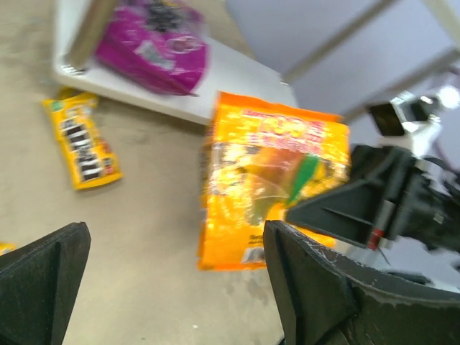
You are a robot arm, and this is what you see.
(1) Starting from the middle of the photo, should the arm slide left or right to avoid the glossy purple grape-candy pouch?
Solution: Right
(2) Should a planner that only sees the right half of the picture be able to grasp the glossy purple grape-candy pouch?
Solution: No
(3) Plotting raw top-origin pixel (x, y) centers on a standard y-up chart, which point sits nearer the chart's top, the glossy purple grape-candy pouch or the yellow packet located at (276, 161)?
Solution: The yellow packet
